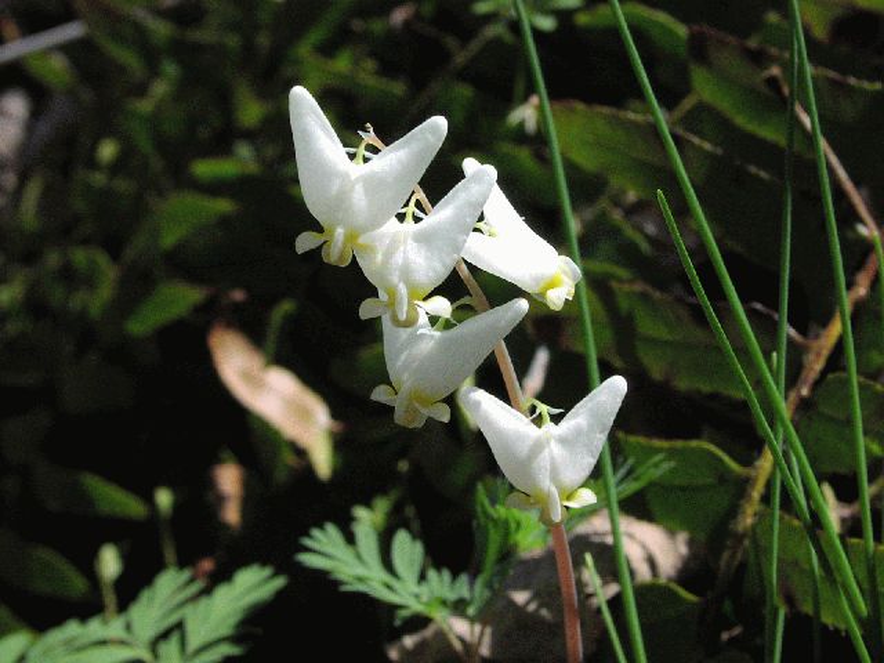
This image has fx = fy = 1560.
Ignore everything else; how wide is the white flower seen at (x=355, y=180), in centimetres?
Approximately 1.8 cm
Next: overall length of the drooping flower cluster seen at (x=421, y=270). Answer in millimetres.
Approximately 58 mm
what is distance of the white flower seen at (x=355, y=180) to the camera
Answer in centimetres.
Approximately 17.7 cm
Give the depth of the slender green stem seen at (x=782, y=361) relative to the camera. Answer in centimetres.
Approximately 19.5 cm
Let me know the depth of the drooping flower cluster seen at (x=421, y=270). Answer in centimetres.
Approximately 17.6 cm
